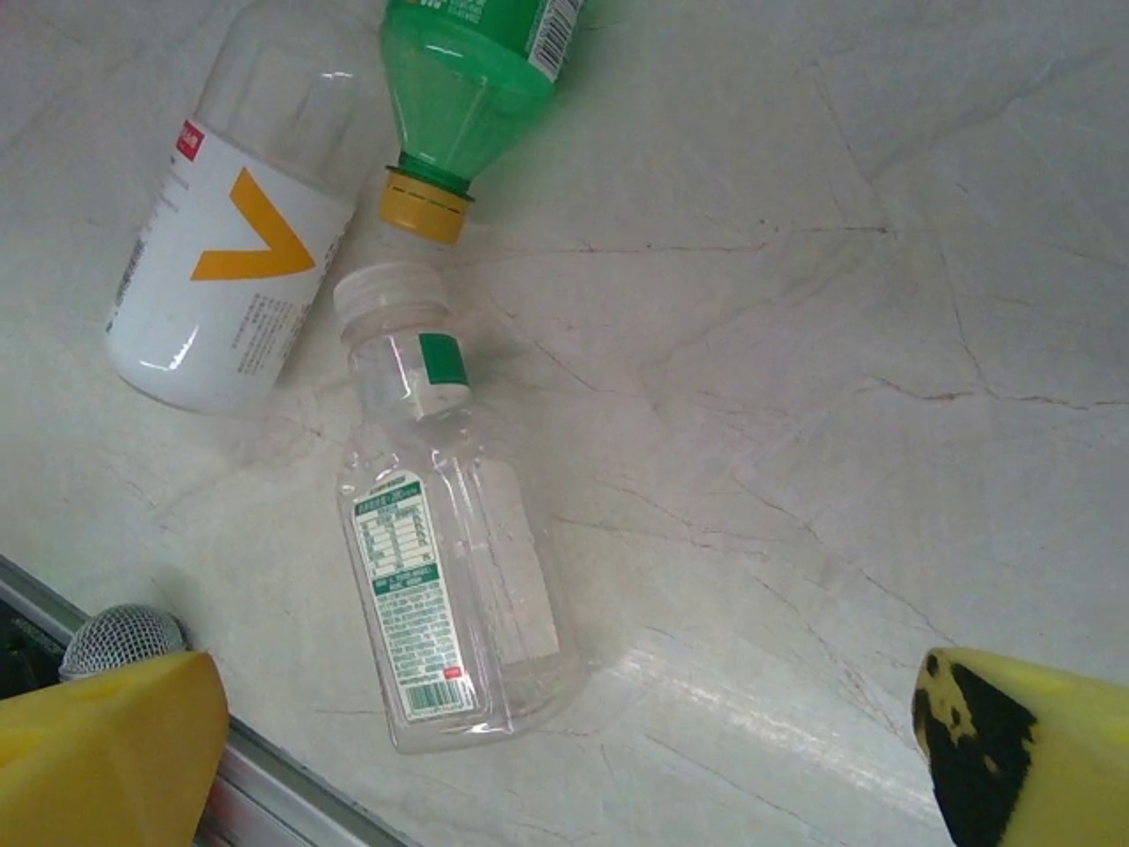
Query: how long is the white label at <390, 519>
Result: 7.3 cm
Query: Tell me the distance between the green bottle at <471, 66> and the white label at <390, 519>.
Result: 14.3 cm
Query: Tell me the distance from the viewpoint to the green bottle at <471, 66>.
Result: 21.3 cm
